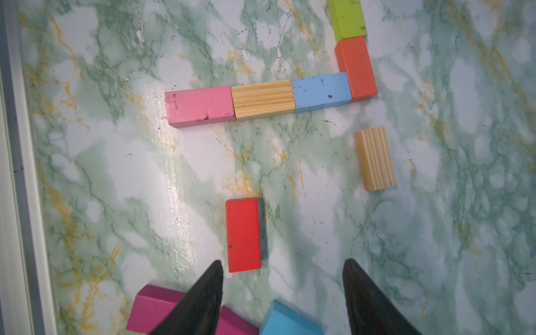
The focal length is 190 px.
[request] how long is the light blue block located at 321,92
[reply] 2.4 inches
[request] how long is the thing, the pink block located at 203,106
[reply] 2.4 inches
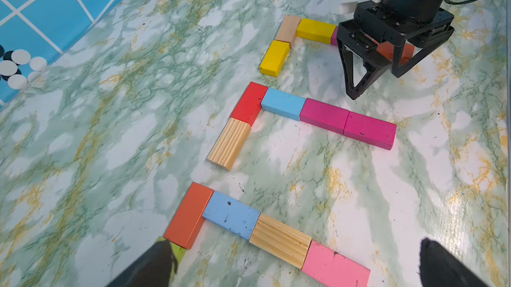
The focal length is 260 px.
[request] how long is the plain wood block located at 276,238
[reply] 2.3 inches
